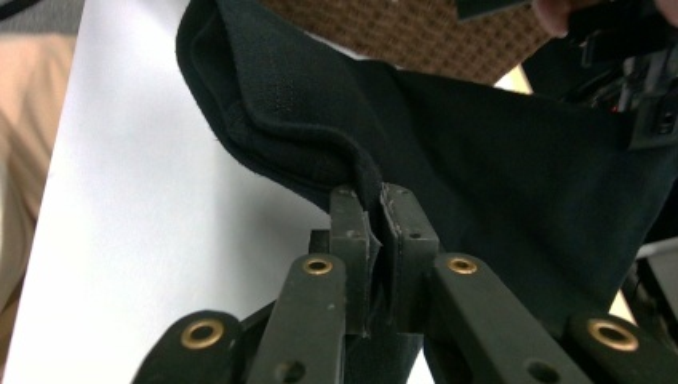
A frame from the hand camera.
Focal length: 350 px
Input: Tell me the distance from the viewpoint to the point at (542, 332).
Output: Approx. 5.3 cm
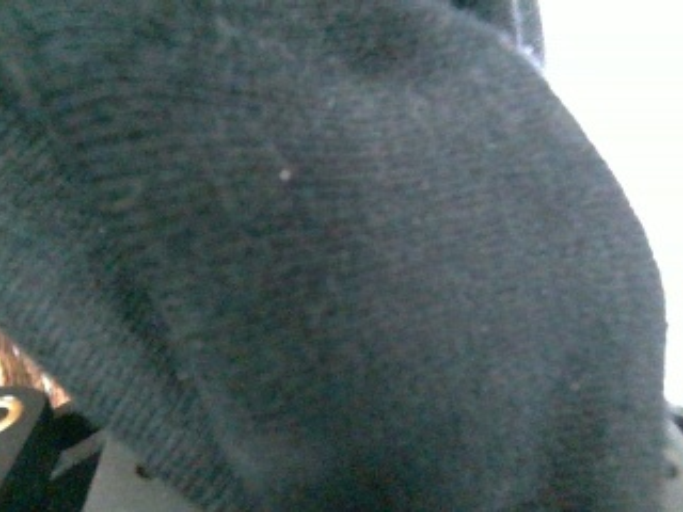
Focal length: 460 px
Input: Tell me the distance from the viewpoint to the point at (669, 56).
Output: Approx. 38.1 cm
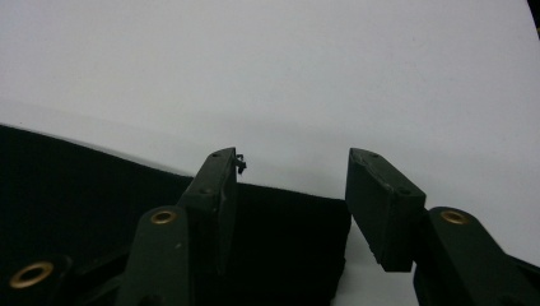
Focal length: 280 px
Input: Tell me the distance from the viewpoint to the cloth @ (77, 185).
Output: Approx. 14.6 cm
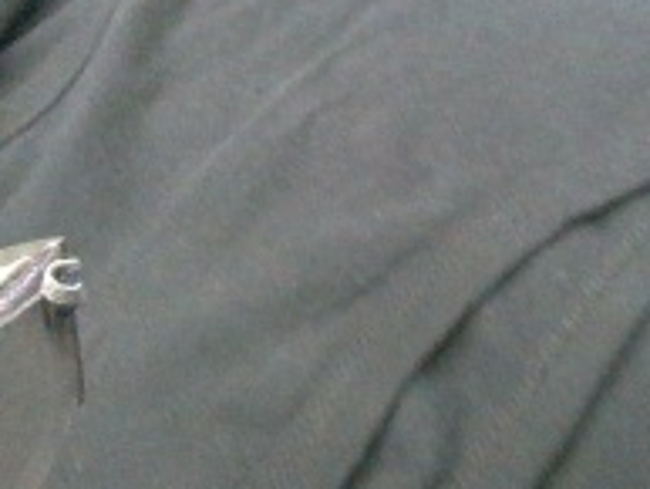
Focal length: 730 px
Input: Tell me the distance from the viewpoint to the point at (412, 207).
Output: Approx. 18.6 cm
